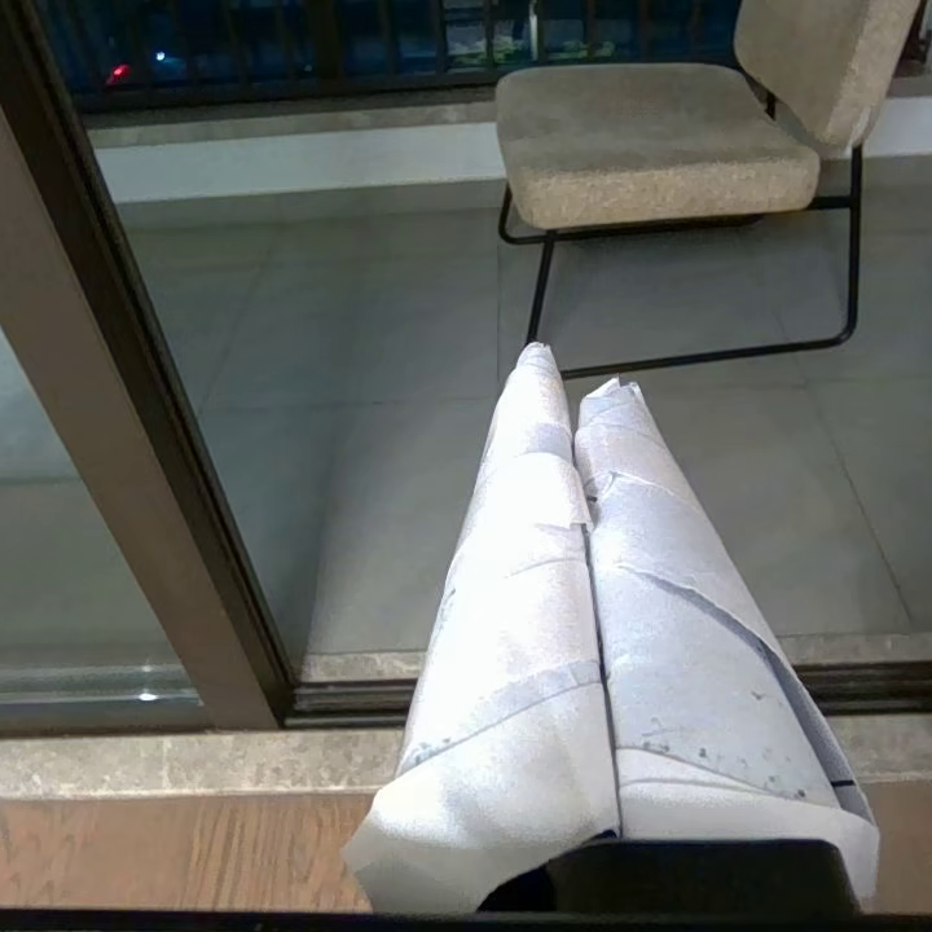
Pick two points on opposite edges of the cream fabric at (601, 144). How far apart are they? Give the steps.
Real size ≈ 52.1 cm
Edge pixels: (501, 152), (781, 130)
Size in pixels = √((781 − 501)² + (152 − 130)²) = 281 px
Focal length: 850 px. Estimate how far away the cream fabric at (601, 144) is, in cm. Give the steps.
Depth = focal length × real size ÷ size in pixels = 850 × 52.1 ÷ 281 = 157.6 cm
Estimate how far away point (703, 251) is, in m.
1.973
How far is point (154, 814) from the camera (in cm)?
103.3
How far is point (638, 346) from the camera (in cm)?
174.8
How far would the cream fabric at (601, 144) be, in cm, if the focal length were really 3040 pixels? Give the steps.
Depth = focal length × real size ÷ size in pixels = 3040 × 52.1 ÷ 281 = 563.6 cm
